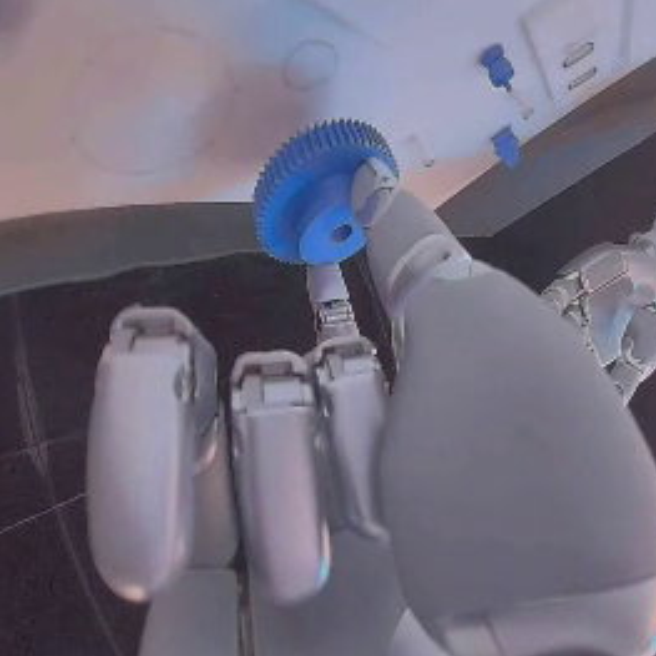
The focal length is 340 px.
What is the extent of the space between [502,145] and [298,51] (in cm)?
19.8

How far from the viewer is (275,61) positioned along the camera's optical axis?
0.119 metres

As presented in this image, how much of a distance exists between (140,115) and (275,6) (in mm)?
61

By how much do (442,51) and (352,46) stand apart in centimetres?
5.1

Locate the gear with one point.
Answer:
(323, 190)

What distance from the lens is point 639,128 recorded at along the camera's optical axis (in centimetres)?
33.6

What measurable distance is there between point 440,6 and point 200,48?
3.72 inches

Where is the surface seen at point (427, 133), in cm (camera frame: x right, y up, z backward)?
(6.4, 10.8, -21.0)

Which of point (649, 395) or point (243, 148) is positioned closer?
point (243, 148)

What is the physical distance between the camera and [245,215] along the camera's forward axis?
0.737 feet

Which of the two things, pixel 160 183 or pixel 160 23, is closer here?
pixel 160 23

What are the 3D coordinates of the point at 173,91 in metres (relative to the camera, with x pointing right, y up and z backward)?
(-0.062, 0.069, -0.112)

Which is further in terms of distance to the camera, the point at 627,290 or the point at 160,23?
the point at 627,290

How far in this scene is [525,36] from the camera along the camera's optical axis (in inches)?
5.32

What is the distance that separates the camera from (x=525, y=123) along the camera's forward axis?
0.770 ft

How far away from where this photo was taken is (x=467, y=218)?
47.3cm

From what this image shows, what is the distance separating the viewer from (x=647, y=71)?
18.3cm

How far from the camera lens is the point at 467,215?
46.3cm
